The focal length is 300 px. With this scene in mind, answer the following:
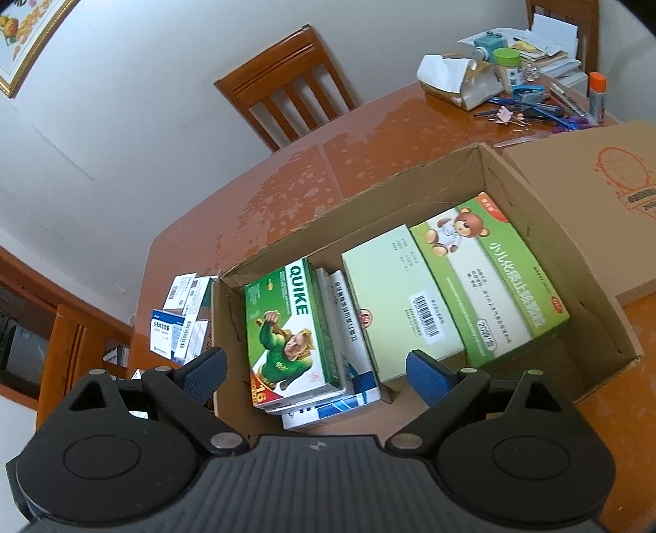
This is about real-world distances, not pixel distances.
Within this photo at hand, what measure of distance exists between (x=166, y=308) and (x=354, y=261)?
13.97 inches

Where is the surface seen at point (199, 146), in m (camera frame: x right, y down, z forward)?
(-0.484, -0.549, 1.088)

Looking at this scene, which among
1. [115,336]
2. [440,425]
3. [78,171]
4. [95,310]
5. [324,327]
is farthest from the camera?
[95,310]

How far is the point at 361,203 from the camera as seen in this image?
0.265 metres

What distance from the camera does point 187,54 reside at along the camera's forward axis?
777 millimetres

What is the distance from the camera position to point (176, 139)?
1038 millimetres

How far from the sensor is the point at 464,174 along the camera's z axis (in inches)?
9.85

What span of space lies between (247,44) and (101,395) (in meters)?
1.139

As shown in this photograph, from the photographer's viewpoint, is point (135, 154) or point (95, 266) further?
point (95, 266)

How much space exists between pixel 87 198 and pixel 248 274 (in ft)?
4.560

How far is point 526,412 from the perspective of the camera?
60 millimetres

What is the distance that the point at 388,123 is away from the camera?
1.562 feet

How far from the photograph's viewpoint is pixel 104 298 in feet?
5.652

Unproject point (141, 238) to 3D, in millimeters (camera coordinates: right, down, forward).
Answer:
(-929, -227, 1402)

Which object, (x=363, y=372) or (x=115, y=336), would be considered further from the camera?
(x=115, y=336)

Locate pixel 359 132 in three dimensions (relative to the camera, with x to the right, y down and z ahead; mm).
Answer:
(75, -267, 499)

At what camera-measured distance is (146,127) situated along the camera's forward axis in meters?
0.959

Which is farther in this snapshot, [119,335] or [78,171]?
[78,171]

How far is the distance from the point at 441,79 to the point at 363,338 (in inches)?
17.58

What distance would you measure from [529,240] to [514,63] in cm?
36.0

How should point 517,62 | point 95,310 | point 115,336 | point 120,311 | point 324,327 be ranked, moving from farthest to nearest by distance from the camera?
point 120,311 → point 95,310 → point 115,336 → point 517,62 → point 324,327

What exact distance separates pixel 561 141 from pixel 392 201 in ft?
0.825

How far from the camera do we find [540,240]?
18.9 cm
